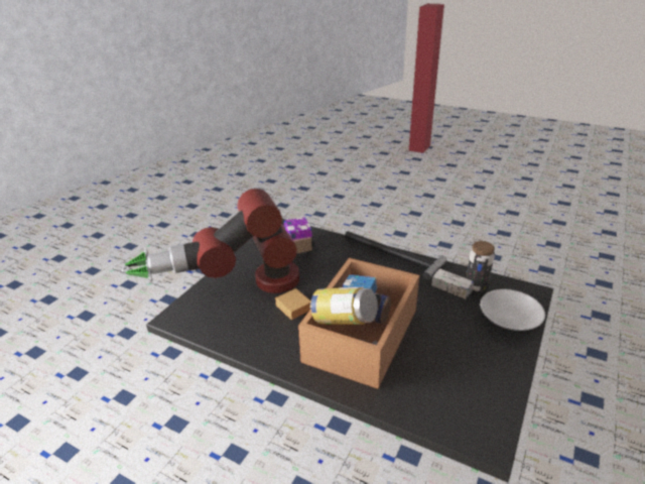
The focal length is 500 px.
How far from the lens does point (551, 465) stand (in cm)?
192.6

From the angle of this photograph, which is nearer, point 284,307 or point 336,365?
point 336,365

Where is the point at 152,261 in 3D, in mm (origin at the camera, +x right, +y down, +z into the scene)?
(-441, 51, 1296)

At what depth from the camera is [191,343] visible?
129.1 cm

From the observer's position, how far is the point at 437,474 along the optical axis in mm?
1905

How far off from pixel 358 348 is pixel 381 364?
68mm

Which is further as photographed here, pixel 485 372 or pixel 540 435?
pixel 540 435

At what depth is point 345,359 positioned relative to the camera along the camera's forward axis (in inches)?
45.25

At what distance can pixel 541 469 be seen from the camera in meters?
1.913

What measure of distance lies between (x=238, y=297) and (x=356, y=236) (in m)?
0.455

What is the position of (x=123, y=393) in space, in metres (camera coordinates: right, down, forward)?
(-0.904, 0.689, 2.268)

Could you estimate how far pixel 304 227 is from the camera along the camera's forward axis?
1571 mm

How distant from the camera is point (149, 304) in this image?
280.1cm

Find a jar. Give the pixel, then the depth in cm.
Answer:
[481, 264], 138.6 cm

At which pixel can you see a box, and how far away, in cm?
[293, 304], 136.8 cm

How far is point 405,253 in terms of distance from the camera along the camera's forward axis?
1.567 m

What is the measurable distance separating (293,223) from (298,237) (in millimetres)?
55

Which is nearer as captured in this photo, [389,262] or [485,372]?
[485,372]

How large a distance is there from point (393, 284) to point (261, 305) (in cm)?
37.5
